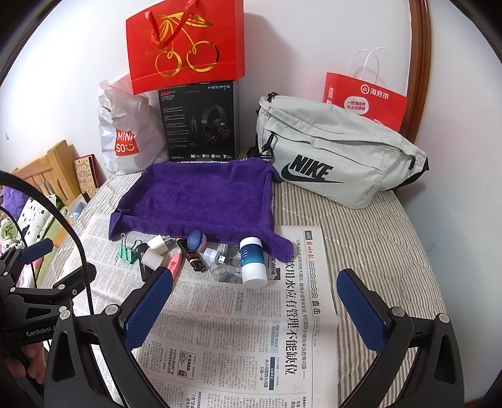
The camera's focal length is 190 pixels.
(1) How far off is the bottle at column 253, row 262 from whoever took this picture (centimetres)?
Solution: 27.3
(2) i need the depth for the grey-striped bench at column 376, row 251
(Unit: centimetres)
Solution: 32.1
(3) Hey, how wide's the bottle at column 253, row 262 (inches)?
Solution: 1.4
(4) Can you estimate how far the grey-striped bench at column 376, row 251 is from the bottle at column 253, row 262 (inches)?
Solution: 9.8
